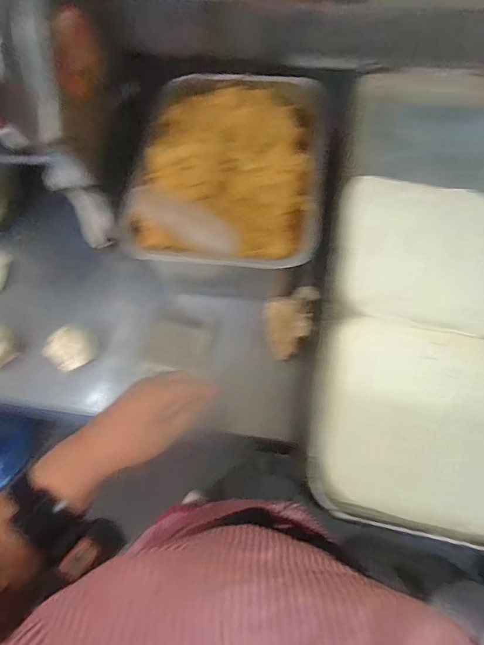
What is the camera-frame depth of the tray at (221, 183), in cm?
53.7
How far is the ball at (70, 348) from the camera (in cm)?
57.8
